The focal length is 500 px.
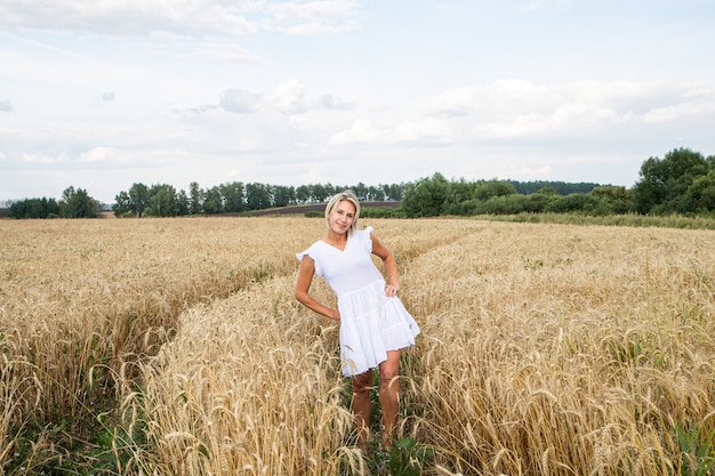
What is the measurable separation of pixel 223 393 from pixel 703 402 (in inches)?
129

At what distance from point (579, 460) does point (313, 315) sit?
3.81 meters

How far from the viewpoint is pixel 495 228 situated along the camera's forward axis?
28844 millimetres

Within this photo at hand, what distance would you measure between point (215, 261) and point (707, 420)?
10527 mm

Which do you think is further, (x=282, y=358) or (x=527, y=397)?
(x=282, y=358)

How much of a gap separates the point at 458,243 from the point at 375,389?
13308 millimetres

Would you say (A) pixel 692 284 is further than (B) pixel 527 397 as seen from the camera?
Yes

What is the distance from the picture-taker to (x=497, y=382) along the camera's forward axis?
12.4 feet

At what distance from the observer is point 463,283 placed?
7797 mm

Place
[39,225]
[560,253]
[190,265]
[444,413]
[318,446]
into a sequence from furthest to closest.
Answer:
[39,225] → [560,253] → [190,265] → [444,413] → [318,446]

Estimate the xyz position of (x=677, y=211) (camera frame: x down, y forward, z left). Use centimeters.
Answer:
(-342, 6438, -4165)

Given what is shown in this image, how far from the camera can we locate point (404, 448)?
322 cm

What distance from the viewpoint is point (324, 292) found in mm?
8055

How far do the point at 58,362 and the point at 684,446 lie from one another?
564 cm

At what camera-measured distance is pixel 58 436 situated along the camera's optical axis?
4.66 metres

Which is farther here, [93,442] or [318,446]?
[93,442]

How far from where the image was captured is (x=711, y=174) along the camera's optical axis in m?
64.0

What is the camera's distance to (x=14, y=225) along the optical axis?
133ft

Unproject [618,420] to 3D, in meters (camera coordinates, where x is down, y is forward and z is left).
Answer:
(1.08, 2.94, -1.55)

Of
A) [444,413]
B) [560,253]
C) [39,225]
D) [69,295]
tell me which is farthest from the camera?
[39,225]

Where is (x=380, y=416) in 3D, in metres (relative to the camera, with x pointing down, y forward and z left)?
(1.72, 4.77, -0.23)

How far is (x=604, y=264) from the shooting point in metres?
9.91

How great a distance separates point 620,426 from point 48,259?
14.5 m
